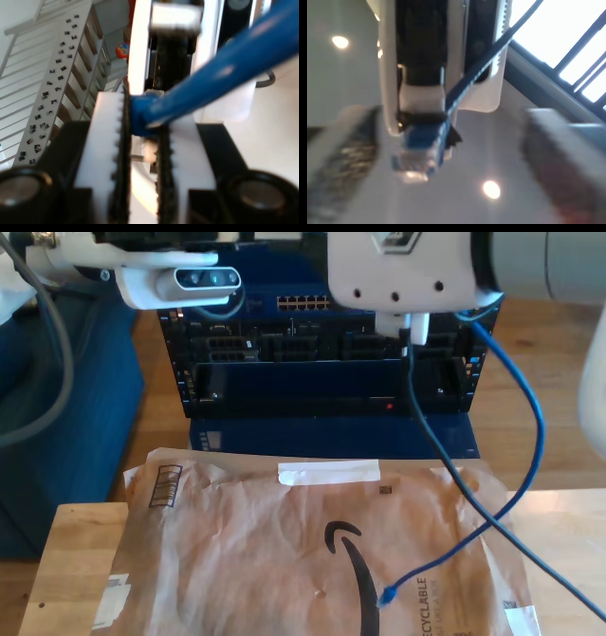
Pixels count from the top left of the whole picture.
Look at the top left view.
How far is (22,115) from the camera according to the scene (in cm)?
351.8

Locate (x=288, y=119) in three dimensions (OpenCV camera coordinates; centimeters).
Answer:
(78.9, 4.9, 167.6)

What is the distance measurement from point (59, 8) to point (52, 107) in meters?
1.17

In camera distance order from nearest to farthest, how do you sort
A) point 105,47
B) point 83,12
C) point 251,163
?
point 251,163 < point 83,12 < point 105,47

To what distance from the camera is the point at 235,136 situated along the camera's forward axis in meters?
1.69

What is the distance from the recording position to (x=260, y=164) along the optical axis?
5.266ft

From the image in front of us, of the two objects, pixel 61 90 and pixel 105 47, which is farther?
pixel 105 47

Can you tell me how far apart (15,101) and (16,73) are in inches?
13.63

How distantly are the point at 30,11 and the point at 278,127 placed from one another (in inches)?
115.25

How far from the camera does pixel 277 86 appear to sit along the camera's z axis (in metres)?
1.77

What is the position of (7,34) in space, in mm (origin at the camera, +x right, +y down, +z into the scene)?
(-1664, -880, 3284)

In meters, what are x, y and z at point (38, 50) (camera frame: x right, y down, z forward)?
(-1.347, -0.711, 3.376)

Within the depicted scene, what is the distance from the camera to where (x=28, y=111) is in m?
3.52

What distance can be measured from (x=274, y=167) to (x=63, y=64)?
2644mm

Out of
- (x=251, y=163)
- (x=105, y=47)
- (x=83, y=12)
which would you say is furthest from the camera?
(x=105, y=47)

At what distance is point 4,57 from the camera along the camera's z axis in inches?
130.70

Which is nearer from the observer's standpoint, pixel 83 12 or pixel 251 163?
pixel 251 163

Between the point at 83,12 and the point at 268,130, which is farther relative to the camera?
the point at 83,12

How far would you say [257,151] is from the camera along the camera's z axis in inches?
64.32

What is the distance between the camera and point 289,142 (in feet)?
5.33

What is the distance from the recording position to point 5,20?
3.25 m

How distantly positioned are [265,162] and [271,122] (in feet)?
0.80

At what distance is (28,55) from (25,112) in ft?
2.29
